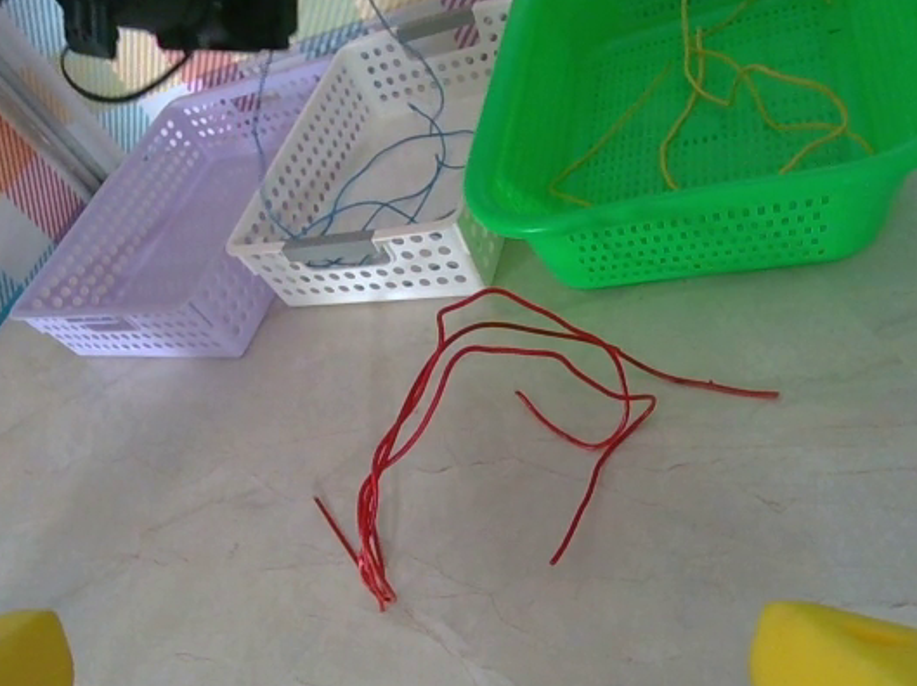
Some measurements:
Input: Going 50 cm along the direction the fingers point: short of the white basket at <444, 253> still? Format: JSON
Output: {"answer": false}
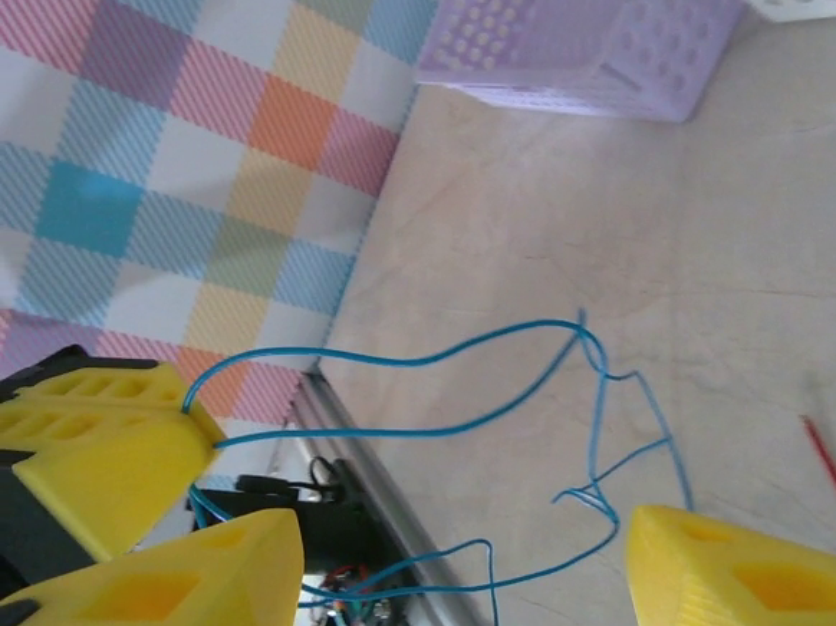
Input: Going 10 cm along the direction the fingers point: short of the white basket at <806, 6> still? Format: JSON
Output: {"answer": true}
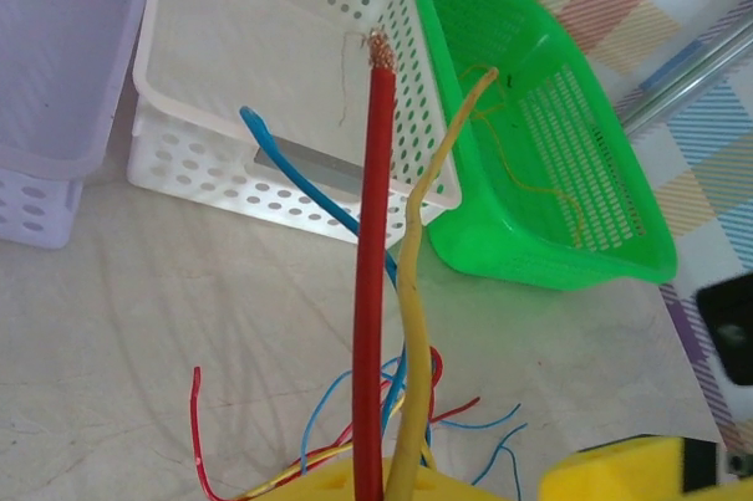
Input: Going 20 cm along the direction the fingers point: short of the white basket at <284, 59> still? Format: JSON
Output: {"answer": true}
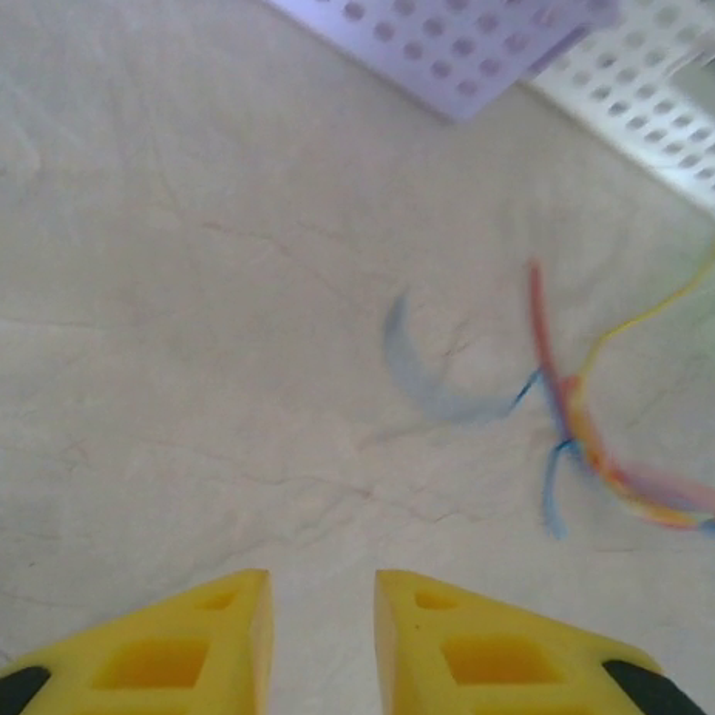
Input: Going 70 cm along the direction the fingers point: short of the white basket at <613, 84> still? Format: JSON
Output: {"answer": false}
